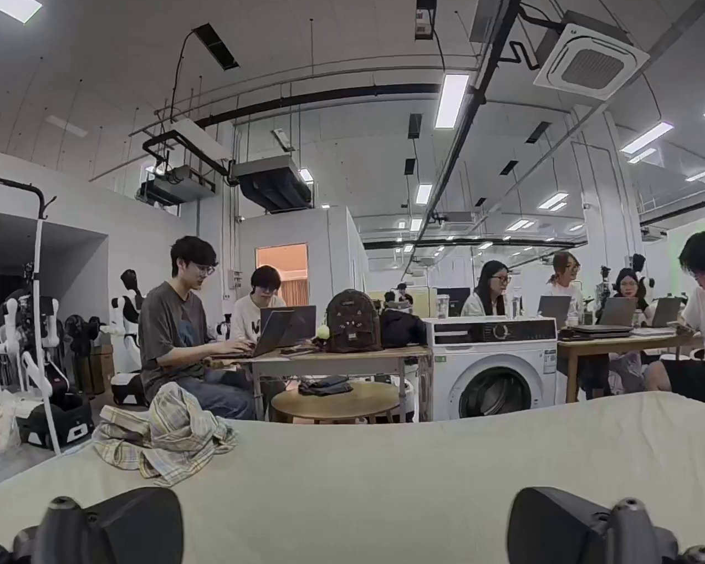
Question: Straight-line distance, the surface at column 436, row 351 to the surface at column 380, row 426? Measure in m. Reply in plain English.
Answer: distance from the surface at column 436, row 351 to the surface at column 380, row 426 is roughly 0.497 m

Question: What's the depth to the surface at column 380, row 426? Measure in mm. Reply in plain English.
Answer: In camera coordinates, the surface at column 380, row 426 has a depth of 841 mm.

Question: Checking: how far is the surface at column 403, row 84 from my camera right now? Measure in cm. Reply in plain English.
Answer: Relative to the camera, the surface at column 403, row 84 sits at a depth of 347.9 cm.

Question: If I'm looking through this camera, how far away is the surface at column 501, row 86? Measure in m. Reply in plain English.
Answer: The z-distance from the camera to the surface at column 501, row 86 is 4.905 m.

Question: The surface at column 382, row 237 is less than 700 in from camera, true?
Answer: Yes

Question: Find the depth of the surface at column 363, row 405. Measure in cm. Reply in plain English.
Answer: From the lens, the surface at column 363, row 405 is about 151.9 cm away.

